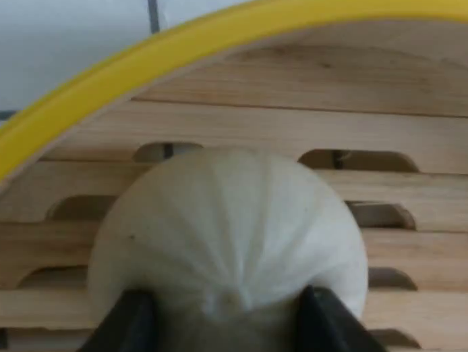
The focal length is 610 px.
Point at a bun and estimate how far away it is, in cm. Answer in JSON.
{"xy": [228, 223], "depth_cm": 11.1}
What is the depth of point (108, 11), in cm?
19.6
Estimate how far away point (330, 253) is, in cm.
11.4
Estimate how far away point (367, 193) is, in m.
0.155
